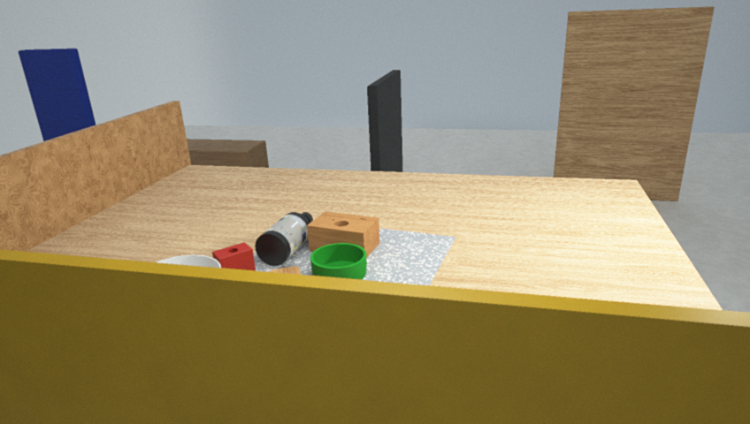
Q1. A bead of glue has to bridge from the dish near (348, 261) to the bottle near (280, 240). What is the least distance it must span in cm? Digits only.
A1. 5.0

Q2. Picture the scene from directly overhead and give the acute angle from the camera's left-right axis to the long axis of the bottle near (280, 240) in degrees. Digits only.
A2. 72

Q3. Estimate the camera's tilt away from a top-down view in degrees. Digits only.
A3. 68

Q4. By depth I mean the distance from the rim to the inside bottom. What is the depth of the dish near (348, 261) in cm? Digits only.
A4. 3.5

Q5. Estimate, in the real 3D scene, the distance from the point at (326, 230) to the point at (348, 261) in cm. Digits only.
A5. 7.3

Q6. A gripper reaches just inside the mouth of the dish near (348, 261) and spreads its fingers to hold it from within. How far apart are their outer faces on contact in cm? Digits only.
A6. 9.1

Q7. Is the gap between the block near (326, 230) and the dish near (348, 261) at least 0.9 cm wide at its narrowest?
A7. Yes.

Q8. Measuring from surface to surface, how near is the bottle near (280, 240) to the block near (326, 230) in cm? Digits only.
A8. 0.8

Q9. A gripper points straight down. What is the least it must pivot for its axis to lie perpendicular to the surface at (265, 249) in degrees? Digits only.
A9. 90

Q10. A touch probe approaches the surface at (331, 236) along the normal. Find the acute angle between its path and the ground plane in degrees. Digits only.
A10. 0

